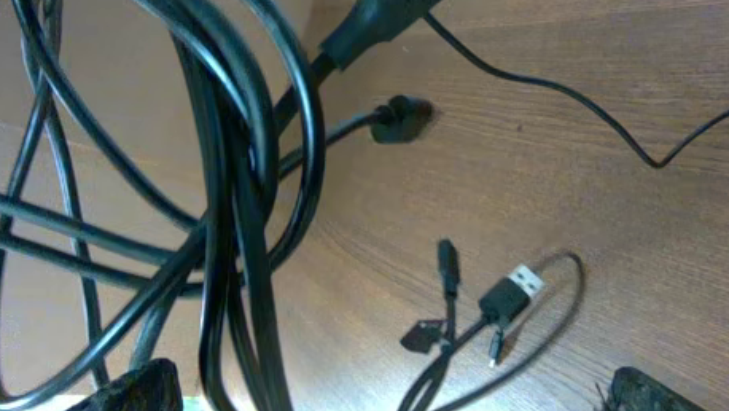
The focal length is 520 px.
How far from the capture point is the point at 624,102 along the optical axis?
34.6cm

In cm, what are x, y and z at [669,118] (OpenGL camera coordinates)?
(19.4, 5.5, -31.4)

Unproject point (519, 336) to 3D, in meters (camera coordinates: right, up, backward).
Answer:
(0.115, -0.097, -0.375)

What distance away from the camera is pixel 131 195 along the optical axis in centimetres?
87.1

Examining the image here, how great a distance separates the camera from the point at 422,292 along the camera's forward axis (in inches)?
18.97

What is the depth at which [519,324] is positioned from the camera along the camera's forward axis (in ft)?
1.241

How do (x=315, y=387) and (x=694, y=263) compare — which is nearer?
(x=694, y=263)

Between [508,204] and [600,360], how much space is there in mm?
143

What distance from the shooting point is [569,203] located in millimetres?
365

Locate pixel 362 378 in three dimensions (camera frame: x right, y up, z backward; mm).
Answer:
(-1, -177, -532)

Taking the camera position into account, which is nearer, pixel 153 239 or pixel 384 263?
pixel 384 263

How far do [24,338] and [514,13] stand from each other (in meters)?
0.843

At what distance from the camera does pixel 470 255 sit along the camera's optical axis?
1.446 ft

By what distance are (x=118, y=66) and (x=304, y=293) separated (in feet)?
1.547

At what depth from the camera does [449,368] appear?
42.9cm

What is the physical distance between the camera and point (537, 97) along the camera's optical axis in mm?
416

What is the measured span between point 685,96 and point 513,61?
169mm

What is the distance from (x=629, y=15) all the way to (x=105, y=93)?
755 millimetres

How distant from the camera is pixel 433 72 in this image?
1.820ft

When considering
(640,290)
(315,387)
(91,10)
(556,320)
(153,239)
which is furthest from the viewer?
(153,239)

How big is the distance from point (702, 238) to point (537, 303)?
0.400ft

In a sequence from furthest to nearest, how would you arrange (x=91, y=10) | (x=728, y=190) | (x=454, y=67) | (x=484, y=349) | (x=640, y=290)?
(x=91, y=10), (x=454, y=67), (x=484, y=349), (x=640, y=290), (x=728, y=190)

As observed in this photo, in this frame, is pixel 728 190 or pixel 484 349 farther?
pixel 484 349
